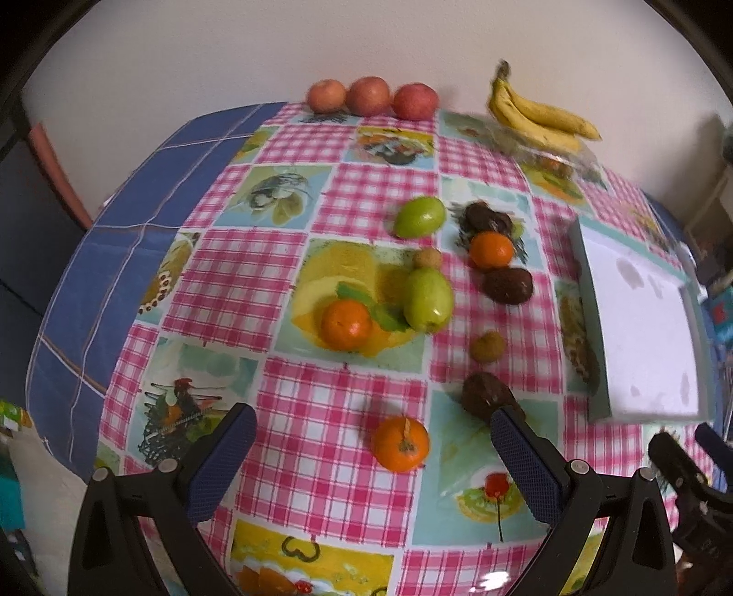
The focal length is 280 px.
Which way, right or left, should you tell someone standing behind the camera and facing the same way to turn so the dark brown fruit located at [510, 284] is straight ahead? right
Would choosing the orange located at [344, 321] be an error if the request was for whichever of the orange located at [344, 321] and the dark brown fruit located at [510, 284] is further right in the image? yes
